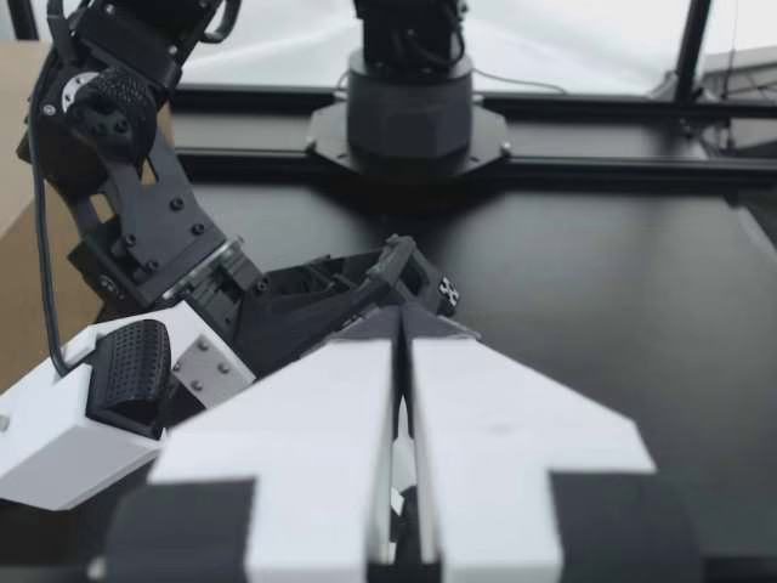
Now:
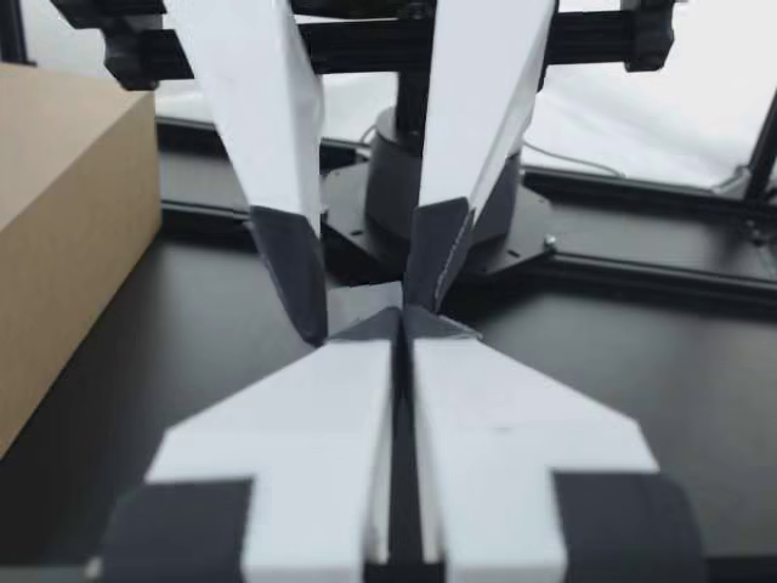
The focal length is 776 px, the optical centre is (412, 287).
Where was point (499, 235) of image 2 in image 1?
[461, 146]
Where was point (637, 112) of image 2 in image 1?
[578, 37]
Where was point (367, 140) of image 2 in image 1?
[343, 84]
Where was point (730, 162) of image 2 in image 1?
[659, 70]
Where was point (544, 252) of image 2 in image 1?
[501, 156]
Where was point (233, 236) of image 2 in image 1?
[238, 172]
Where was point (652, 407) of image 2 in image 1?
[596, 263]
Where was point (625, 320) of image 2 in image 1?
[573, 203]
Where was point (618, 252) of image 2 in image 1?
[566, 153]
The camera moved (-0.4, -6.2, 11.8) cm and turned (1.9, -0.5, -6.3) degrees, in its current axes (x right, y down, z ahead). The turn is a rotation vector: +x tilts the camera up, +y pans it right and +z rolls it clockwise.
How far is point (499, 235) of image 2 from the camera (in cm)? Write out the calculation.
Match in image 1: (461, 146)
Lens distortion: small
Corrected for the turn = (461, 146) rotated by (-1.9, 0.5, 6.3) degrees = (481, 179)
Shift in y = 179 − 235 = -56 px
Pixels from centre = 179 − 287 = -108 px
Depth = (focal length × move down − pixels from centre × move ahead) / shift = (776 × (-6.2) − (-108) × 11.8) / (-56) = (-4811.2 − (-1274.4)) / (-56) = -3536.8 / (-56) = 63.2 cm
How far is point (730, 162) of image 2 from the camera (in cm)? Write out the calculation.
Match in image 1: (659, 70)
Lens distortion: small
Corrected for the turn = (659, 70) rotated by (-1.9, 0.5, 6.3) degrees = (685, 125)
Shift in x = 685 − 730 = -45 px
Pixels from centre = 685 − 412 = 273 px
Depth = (focal length × move right − pixels from centre × move ahead) / shift = (776 × (-0.4) − 273 × 11.8) / (-45) = (-310.4 − 3221.4) / (-45) = -3531.8 / (-45) = 78.5 cm
